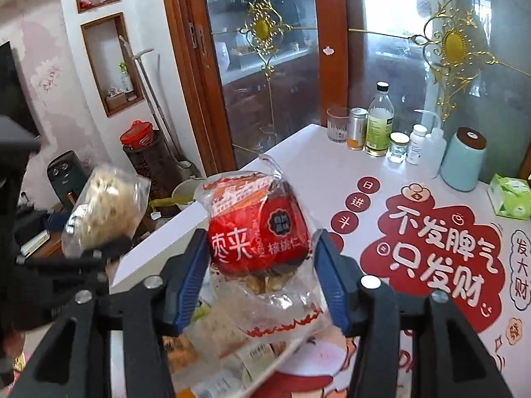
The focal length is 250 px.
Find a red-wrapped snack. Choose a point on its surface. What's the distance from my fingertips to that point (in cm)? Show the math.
Where the fingertips would meet: at (262, 237), depth ~ 12.9 cm
Red-wrapped snack: at (262, 240), depth ~ 10.0 cm
Ahead = object depth - fingertip depth = 10.0 - 12.9 = -2.9 cm
Right of the fingertips ~ 0.0 cm
Down from the fingertips ~ -0.7 cm
Straight-line distance = sqrt(ahead**2 + right**2 + down**2) = sqrt((-2.9)**2 + 0.0**2 + (-0.7)**2) = 3.0 cm
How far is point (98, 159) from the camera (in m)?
1.36
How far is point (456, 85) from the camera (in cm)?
44.8
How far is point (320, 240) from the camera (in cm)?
10.6
